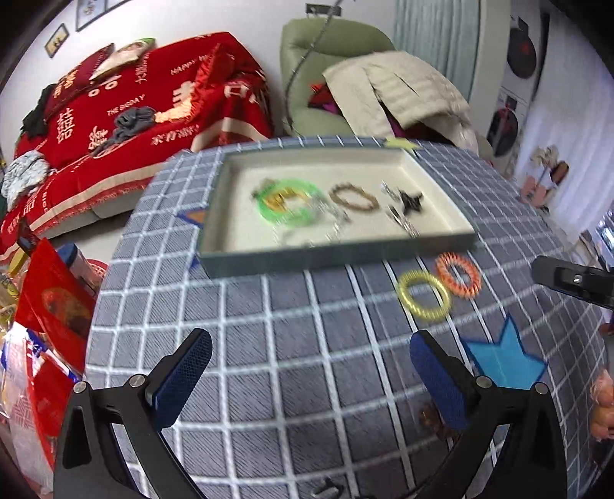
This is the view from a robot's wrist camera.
sensor-to-pixel [234, 139] distance (millimeters)	794
pixel [248, 230] depth from viewpoint (millimeters)	253
range pixel [283, 432] to pixel [234, 139] (millimeters)	930
pixel [283, 248] depth from viewpoint (millimeters)	193
pixel [349, 157] or pixel [283, 432] nearer camera	pixel [283, 432]
pixel [469, 263] depth (millimeters)	220
